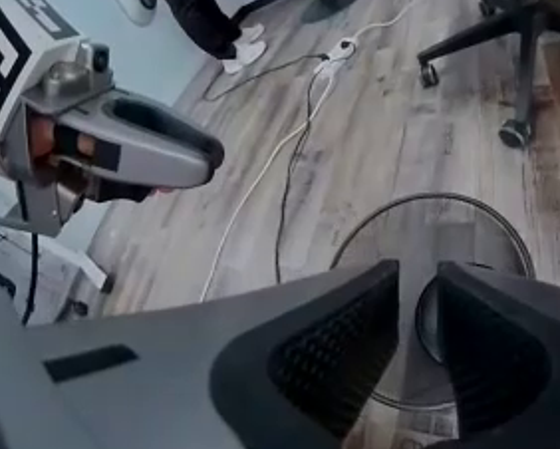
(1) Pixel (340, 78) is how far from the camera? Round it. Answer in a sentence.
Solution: The estimated depth of pixel (340, 78) from the camera is 101 centimeters.
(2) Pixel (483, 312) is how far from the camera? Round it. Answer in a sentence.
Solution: The estimated depth of pixel (483, 312) from the camera is 8 centimeters.
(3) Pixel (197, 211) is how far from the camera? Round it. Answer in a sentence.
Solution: The estimated depth of pixel (197, 211) from the camera is 117 centimeters.
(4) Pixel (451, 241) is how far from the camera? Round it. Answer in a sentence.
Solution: The estimated depth of pixel (451, 241) from the camera is 54 centimeters.
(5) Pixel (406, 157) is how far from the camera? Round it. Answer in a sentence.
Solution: The estimated depth of pixel (406, 157) from the camera is 69 centimeters.
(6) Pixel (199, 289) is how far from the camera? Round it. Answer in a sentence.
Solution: The estimated depth of pixel (199, 289) from the camera is 98 centimeters.
